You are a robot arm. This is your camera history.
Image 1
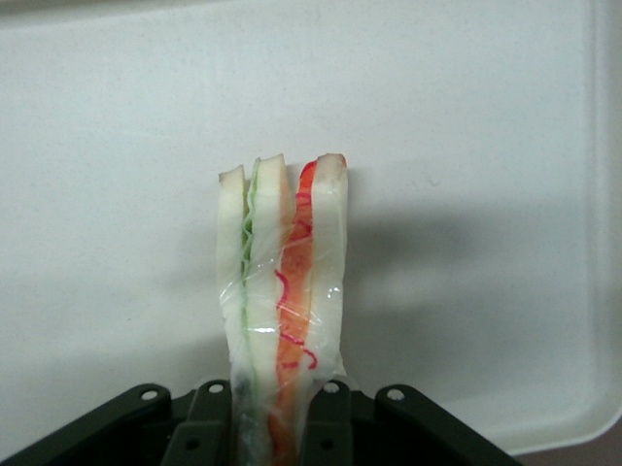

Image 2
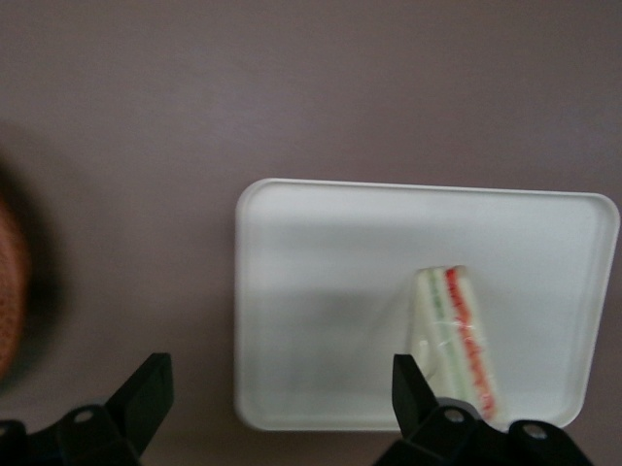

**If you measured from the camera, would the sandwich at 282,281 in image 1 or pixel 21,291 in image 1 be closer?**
sandwich at 282,281 in image 1

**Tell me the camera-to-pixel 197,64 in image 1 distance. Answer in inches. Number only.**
7.1

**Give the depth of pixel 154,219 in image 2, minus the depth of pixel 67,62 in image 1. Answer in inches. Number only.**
7.3

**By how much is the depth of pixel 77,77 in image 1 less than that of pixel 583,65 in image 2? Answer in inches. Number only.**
7.0

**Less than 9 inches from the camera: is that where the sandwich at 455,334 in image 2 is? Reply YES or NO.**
NO.

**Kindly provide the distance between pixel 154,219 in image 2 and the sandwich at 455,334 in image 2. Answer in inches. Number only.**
11.7

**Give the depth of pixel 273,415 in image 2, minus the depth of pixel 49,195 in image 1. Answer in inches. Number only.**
8.6

